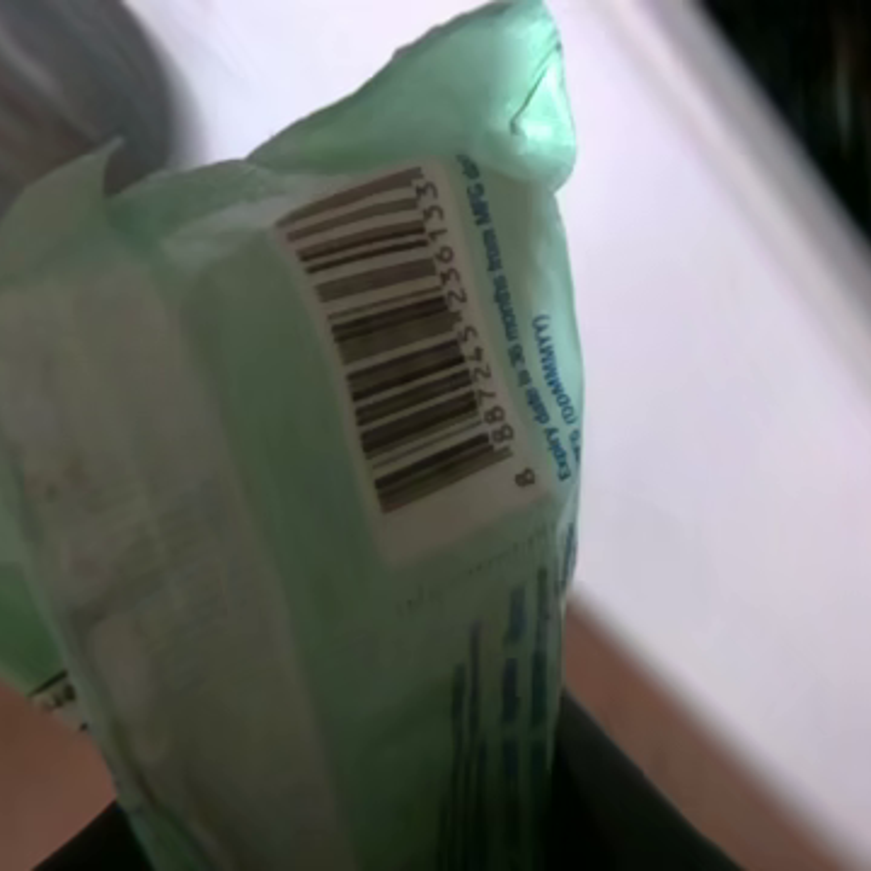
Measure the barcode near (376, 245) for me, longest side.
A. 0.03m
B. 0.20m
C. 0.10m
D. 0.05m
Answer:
A.
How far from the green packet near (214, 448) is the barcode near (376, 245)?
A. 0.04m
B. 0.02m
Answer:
B.
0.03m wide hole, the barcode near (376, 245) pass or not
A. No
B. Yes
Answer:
B.
